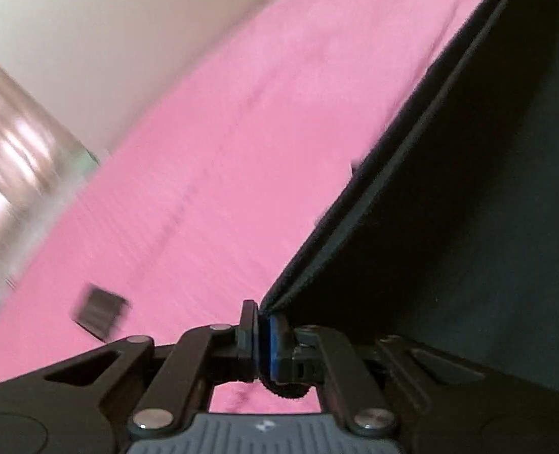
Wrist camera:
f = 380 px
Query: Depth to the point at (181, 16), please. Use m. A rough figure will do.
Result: Approximately 1.15 m
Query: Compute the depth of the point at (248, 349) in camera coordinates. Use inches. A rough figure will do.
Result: Approximately 4 in
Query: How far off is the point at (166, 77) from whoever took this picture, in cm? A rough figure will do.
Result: Approximately 119 cm
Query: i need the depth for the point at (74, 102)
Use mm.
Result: Approximately 1044 mm
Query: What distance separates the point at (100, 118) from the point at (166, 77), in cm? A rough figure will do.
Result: Approximately 27 cm
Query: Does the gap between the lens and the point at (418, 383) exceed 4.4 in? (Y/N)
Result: N
